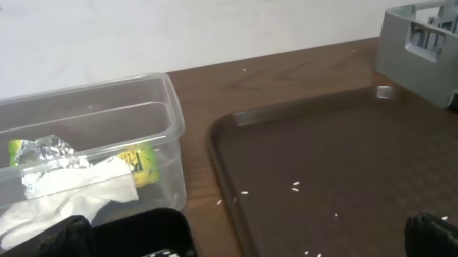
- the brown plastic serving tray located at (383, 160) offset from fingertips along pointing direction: 23.7 cm
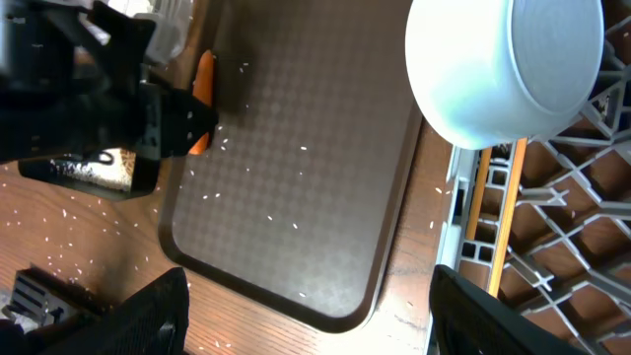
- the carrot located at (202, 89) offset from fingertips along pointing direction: 34.0 cm
